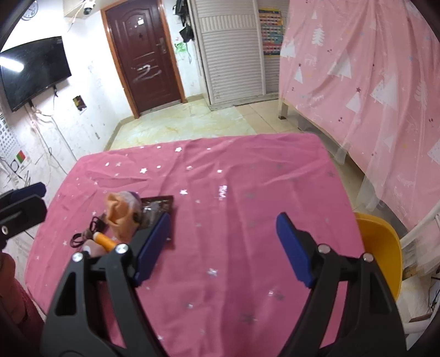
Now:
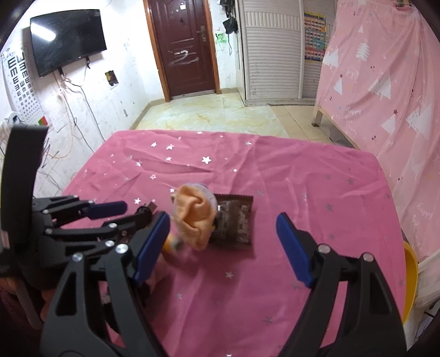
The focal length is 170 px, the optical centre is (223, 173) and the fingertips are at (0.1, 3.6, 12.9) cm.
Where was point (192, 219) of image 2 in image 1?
[115, 218]
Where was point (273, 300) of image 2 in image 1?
[192, 286]
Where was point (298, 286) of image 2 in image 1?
[213, 274]
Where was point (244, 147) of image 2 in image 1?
[174, 154]
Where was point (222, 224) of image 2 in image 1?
[145, 221]
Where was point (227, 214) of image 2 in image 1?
[149, 213]
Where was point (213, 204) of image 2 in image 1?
[131, 204]
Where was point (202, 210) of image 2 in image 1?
[121, 210]
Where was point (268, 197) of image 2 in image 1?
[190, 194]
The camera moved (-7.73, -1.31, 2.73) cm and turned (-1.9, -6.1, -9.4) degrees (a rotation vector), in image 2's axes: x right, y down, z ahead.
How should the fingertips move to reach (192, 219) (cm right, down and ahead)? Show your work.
Match in image 1: (115, 218)
Lens distortion: too large to triangulate
Estimated depth ~ 13.3 cm
Right of the camera ~ -2.5 cm
Down from the camera ~ 3.8 cm
Offset = (right, down, depth) - fingertips = (-2.5, 3.8, 13.3) - (0.1, 3.6, 12.9) = (-2.6, 0.2, 0.4) cm
Between the fingers? maybe
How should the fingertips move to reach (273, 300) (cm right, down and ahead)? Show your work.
Match in image 1: (192, 286)
Lens distortion: too large to triangulate
Estimated depth ~ 11.4 cm
Right of the camera ~ 4.5 cm
Down from the camera ~ 11.4 cm
Offset = (right, down, depth) - fingertips = (4.5, 11.4, 11.4) - (0.1, 3.6, 12.9) = (4.4, 7.8, -1.5) cm
Between the fingers? no
